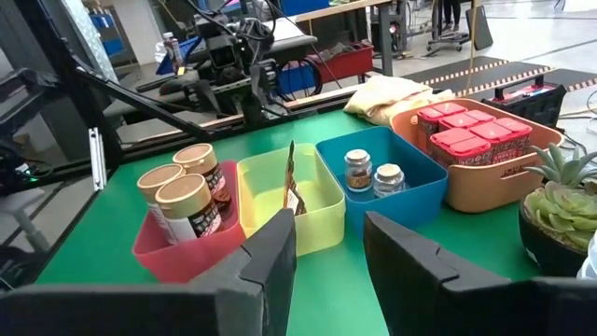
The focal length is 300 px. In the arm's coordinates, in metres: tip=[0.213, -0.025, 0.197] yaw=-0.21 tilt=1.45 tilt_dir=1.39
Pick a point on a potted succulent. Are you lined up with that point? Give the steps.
Potted succulent: at (558, 208)
Where the gripper would land if it went straight down: below the picture
Gap right in the picture ≈ 0.186 m
Gap up in the picture ≈ 0.124 m
Picture right, in the arm's axes = (cos(yaw), sin(yaw)) = (cos(-0.21), sin(-0.21)) = (0.978, -0.208)
Picture up, in the arm's axes = (-sin(yaw), cos(yaw)) = (0.208, 0.978)
Move = gap right * picture right + gap up * picture up = 0.186 * (0.978, -0.208) + 0.124 * (0.208, 0.978) = (0.208, 0.083) m
Target = tip + move = (0.213, -0.025) + (0.208, 0.083) = (0.421, 0.058) m
Length of the move = sqrt(0.208^2 + 0.083^2) = 0.224 m
Lined up (within 0.02 m)? 0.224 >= 0.02, so no
